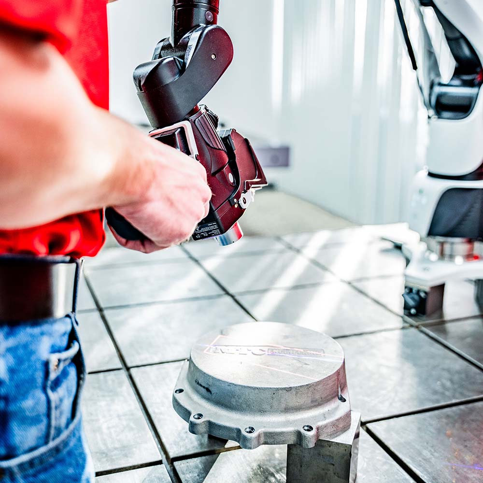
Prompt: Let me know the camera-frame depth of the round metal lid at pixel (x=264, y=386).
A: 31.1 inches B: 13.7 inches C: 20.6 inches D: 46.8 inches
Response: D: 46.8 inches

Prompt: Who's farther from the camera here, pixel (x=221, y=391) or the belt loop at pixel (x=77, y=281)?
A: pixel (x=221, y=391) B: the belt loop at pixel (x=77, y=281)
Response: A: pixel (x=221, y=391)

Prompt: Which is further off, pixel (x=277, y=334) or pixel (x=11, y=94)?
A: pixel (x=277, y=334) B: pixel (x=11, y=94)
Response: A: pixel (x=277, y=334)

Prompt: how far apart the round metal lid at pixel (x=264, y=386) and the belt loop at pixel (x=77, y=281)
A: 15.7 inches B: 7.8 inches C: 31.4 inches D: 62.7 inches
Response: A: 15.7 inches

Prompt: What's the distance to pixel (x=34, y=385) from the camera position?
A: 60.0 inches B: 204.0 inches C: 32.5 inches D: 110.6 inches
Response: C: 32.5 inches

